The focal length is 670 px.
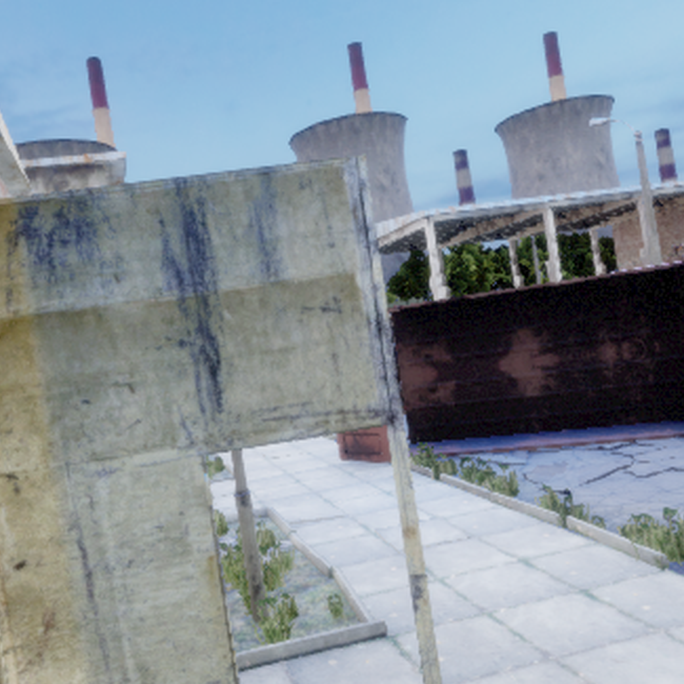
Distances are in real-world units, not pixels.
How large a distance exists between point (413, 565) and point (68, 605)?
2.23 meters

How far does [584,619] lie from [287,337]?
401cm

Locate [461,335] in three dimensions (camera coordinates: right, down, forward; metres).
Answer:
(2.46, -0.13, 14.90)

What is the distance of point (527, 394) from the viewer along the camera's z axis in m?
14.7

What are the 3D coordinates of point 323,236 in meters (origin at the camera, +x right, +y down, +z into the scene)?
(-0.15, -0.68, 4.41)

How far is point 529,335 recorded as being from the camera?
48.0 feet

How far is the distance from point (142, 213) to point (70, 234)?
1.53ft

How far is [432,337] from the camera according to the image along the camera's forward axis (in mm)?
15025

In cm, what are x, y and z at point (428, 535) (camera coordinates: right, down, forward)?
(107, 253, 900)

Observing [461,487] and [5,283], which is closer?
[5,283]

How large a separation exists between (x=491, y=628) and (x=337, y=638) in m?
1.38

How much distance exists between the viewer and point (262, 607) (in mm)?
6840

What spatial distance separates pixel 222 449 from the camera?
4.24m

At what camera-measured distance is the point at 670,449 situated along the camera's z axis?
12.2 metres

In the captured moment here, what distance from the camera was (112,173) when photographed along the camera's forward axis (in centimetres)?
1845

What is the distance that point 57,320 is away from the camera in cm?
401

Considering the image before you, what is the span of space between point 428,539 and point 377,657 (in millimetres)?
3047

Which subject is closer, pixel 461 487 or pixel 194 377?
pixel 194 377

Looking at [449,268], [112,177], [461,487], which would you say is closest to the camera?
[461,487]

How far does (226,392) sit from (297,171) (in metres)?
1.50

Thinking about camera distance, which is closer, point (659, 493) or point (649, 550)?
point (649, 550)

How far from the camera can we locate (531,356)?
14.7 meters

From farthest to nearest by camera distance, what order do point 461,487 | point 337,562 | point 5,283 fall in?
point 461,487 → point 337,562 → point 5,283
